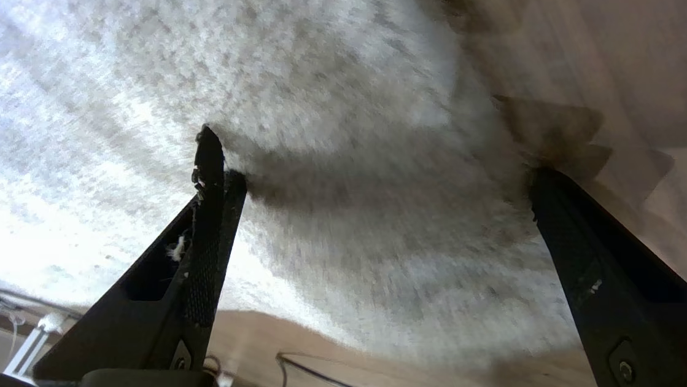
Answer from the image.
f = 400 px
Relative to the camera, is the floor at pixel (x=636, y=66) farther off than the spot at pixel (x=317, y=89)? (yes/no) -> no
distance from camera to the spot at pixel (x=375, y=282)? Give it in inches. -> 9
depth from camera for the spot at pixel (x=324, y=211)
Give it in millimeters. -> 186
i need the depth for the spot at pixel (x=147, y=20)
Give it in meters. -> 0.12
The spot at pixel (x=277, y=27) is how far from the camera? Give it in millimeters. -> 112
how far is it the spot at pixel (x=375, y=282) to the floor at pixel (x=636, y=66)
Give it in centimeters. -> 16
